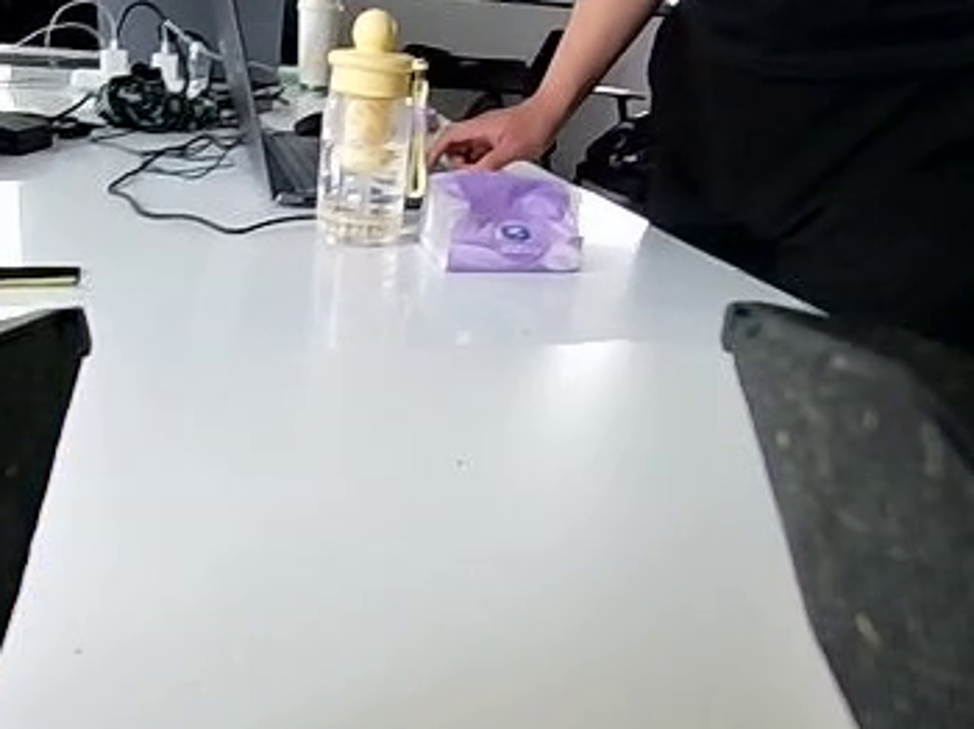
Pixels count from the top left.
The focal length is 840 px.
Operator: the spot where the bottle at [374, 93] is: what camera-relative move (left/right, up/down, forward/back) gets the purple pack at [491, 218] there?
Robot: Left by 9.3 cm / up by 9.9 cm / forward by 0.1 cm.
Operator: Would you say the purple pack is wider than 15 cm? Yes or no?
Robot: No.
